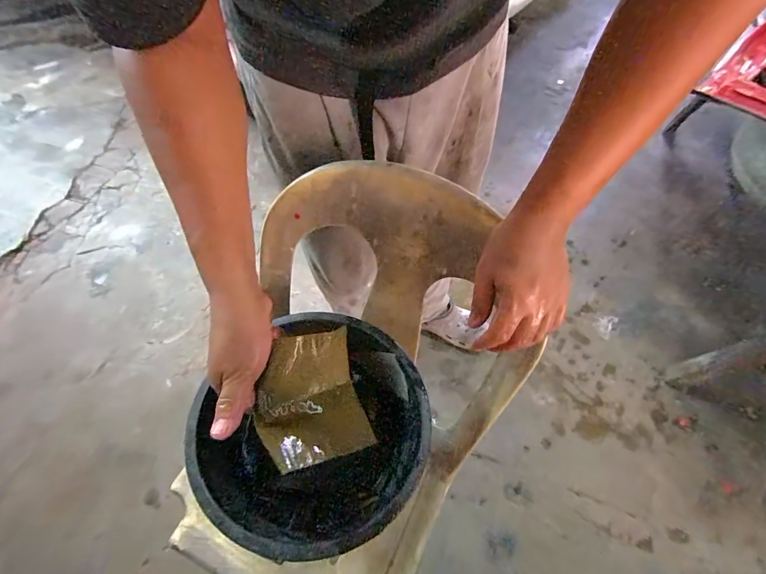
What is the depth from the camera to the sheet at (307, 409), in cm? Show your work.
Edge pixels: (281, 335), (316, 464)
Actual size parallel to the image plane ≈ 13.5 cm
Apparent size = √((316 - 281)² + (464 - 335)²) = 134 px
Focal length ≈ 370 px
Depth = focal length · actual size / apparent size = 370 · 13.5 / 134 = 37.3 cm
